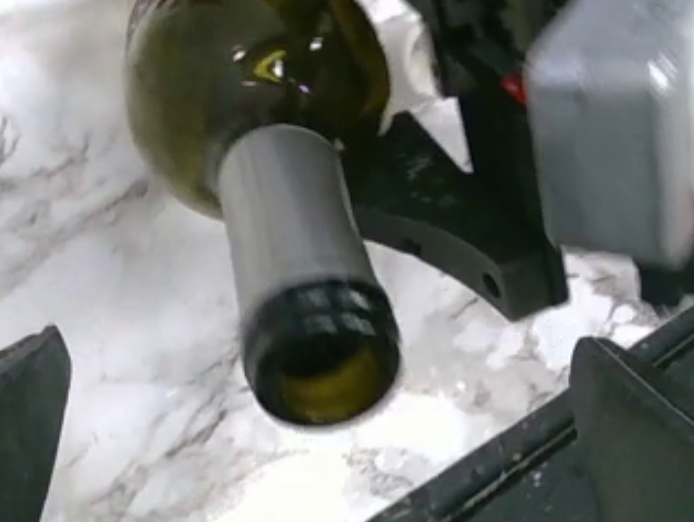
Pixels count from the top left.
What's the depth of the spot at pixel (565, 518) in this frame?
About 42 centimeters
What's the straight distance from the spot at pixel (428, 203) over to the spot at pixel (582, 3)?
About 10 centimeters
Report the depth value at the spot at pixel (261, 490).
About 36 centimeters
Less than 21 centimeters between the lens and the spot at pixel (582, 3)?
Yes
